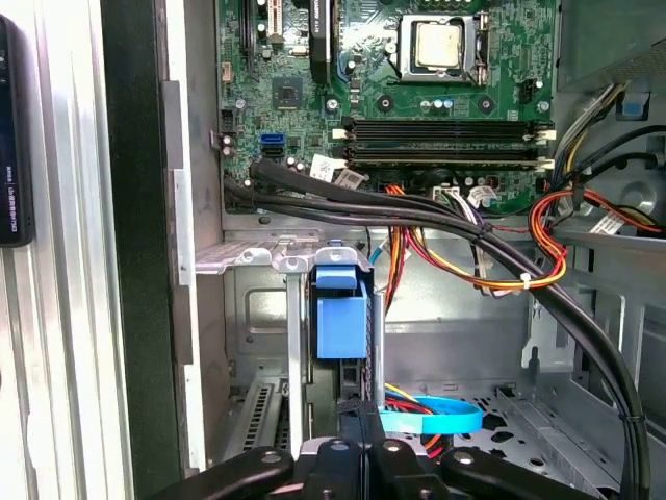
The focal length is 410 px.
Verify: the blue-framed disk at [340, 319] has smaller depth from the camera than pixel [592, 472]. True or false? True
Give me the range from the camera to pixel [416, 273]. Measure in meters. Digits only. 0.332
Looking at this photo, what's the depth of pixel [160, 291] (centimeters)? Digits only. 15.2
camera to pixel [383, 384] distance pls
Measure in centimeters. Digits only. 18.9
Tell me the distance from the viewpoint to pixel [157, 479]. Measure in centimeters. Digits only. 16.0
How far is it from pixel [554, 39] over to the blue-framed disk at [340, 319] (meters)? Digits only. 0.277
